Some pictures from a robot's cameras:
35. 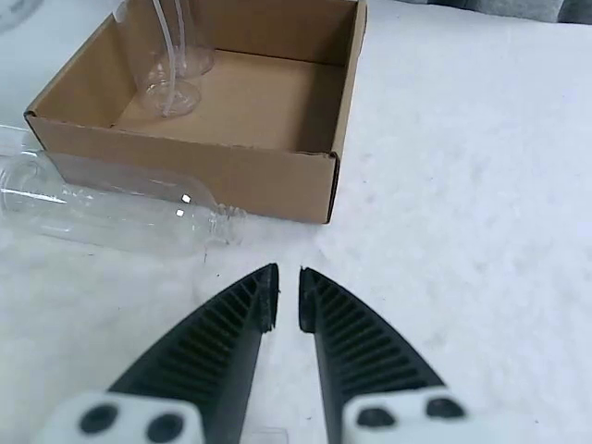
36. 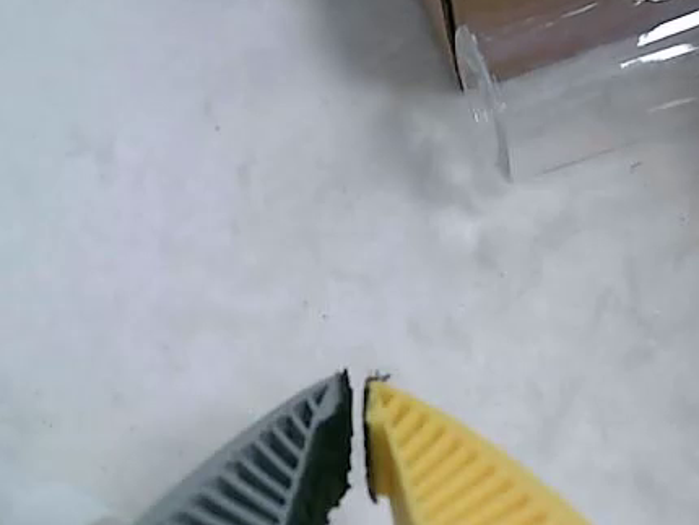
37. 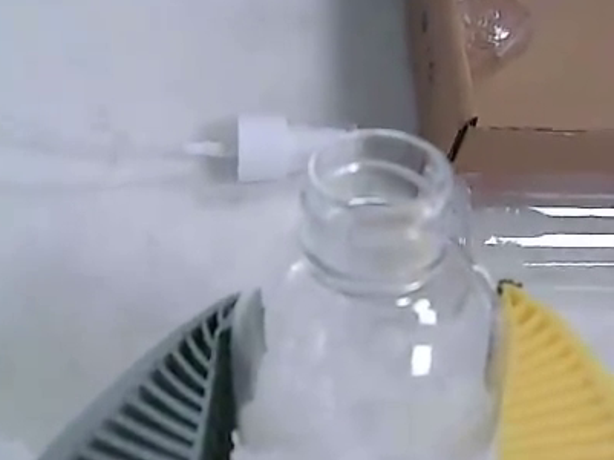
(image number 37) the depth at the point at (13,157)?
0.244 m
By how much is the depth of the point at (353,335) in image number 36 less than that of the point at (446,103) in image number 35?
0.107 m
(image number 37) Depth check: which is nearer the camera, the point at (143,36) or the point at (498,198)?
the point at (498,198)
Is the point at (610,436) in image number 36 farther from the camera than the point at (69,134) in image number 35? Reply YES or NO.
NO
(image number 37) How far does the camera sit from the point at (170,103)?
0.259 m
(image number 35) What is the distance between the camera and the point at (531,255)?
0.224 m
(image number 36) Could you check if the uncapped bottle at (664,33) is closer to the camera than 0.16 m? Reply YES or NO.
NO
